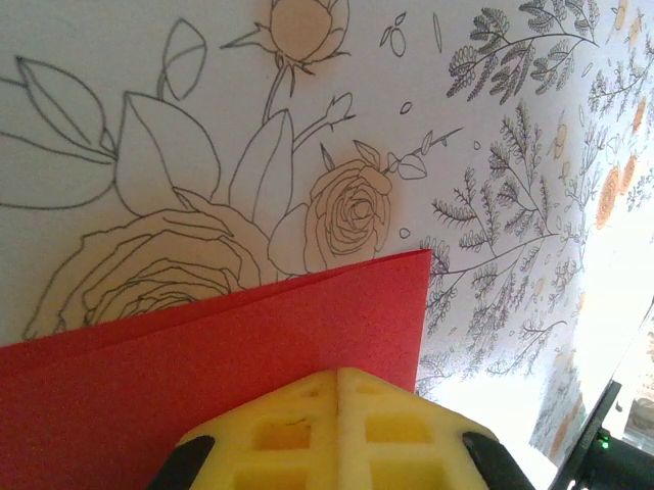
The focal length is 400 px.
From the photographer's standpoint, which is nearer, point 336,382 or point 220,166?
point 220,166

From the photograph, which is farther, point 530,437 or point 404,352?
point 530,437

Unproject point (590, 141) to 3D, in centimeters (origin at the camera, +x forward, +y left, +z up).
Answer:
(18.7, -12.3, 5.0)

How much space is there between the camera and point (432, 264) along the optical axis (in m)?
0.114

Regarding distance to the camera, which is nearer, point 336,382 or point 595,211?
point 336,382

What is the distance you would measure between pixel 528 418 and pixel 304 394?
0.211 meters

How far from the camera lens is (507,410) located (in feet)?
0.657

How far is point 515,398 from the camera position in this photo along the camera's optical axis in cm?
20.5

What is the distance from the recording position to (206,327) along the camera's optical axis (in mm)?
67

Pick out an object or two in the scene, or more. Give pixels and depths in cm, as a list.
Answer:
- sheet (205, 357): 6.8 cm

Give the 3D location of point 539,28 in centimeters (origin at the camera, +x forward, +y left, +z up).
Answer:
(12.3, -6.5, 6.8)

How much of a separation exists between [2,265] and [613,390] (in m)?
0.576

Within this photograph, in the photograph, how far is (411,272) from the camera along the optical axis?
106 millimetres

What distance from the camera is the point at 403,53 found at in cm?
8.4

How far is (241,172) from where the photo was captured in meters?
0.065

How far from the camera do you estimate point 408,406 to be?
2.85 inches

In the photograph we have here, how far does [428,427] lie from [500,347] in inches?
4.69

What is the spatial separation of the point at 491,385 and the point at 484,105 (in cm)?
12.1
